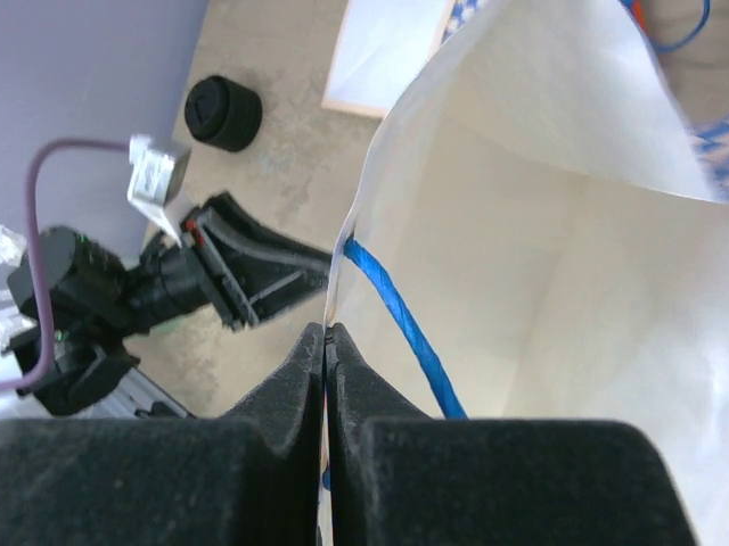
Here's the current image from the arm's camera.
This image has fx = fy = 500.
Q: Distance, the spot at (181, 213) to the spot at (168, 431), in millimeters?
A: Looks like 363 mm.
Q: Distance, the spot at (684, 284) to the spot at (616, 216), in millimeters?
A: Looks like 67 mm.
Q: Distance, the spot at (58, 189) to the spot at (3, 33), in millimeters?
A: Looks like 204 mm.
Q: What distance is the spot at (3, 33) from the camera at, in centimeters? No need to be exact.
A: Maybe 58 cm.
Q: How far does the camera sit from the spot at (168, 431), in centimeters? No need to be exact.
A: It's 3 cm away.
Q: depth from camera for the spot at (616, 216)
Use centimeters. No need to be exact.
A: That's 39 cm.
